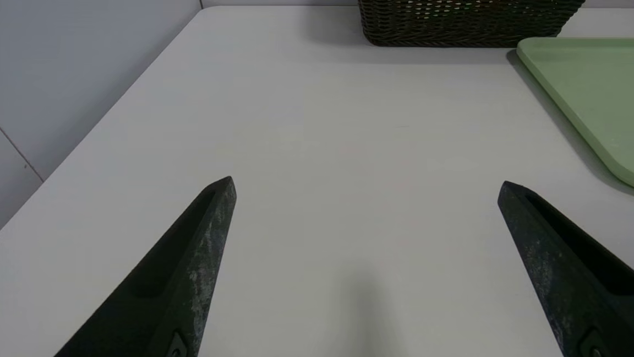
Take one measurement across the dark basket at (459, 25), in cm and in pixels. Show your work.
Physical size ≈ 23.6 cm
Edge pixels: (361, 23), (565, 23)
Size in the image = 565 − 361 = 204 px
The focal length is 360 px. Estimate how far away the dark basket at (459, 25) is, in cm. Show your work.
Distance = focal length × physical size ÷ size in the image = 360 × 23.6 ÷ 204 = 41.6 cm
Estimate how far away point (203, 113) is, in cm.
32.8
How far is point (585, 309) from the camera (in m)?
0.079
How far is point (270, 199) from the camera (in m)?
0.249
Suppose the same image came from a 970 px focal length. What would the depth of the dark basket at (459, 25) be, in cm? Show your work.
Distance = focal length × physical size ÷ size in the image = 970 × 23.6 ÷ 204 = 112.2 cm
